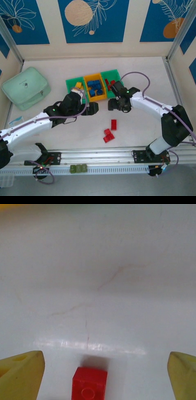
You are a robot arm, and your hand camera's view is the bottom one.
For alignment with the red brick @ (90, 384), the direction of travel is left.
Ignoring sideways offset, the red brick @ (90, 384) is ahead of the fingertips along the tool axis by 3 cm.
